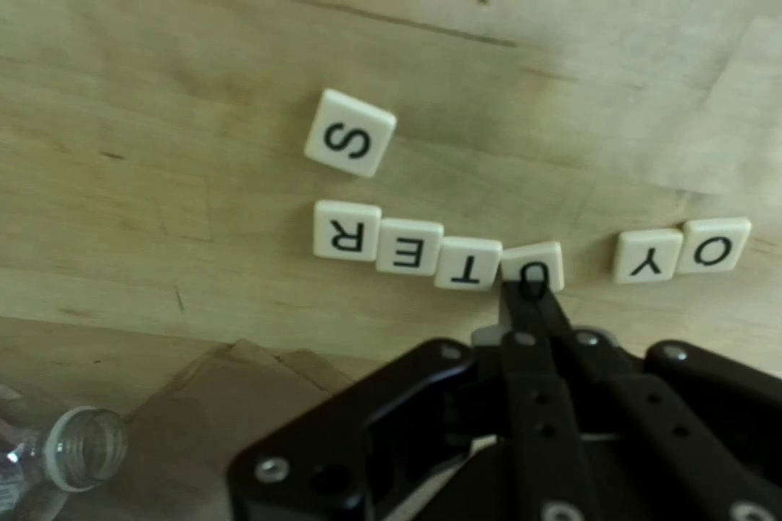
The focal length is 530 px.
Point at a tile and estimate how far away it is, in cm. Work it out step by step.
Position in the image: (352, 125)
Edges: (313, 121), (385, 148)
Size in the image = √((385 - 313)² + (148 - 121)²) = 77 px
Actual size ≈ 1.9 cm
Depth = focal length · actual size / size in the image = 530 · 1.9 / 77 = 13.1 cm
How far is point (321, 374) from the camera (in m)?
0.202
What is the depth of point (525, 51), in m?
0.124
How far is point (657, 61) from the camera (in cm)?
12.7
